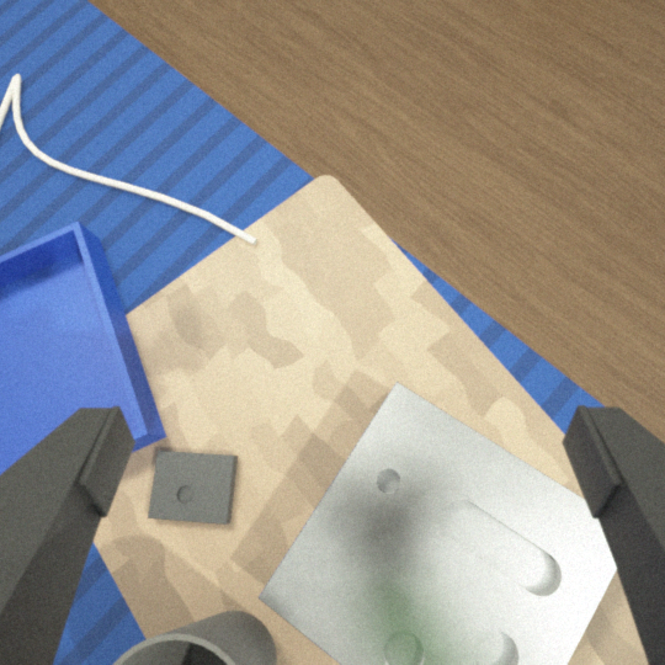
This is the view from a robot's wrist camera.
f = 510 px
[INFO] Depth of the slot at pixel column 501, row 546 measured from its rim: 11 mm
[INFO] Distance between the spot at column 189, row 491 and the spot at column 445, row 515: 189 mm
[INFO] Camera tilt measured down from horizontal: 73°
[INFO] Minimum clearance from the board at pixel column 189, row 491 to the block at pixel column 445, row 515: 51 mm
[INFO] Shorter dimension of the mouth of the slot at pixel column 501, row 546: 26 mm
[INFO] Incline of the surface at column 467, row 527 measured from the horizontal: 0°
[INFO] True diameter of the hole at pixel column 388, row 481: 16 mm
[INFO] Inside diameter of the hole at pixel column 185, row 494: 13 mm
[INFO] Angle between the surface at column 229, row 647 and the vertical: 7°
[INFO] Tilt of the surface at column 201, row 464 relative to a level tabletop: 0°
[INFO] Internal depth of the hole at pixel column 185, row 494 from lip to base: 4 mm
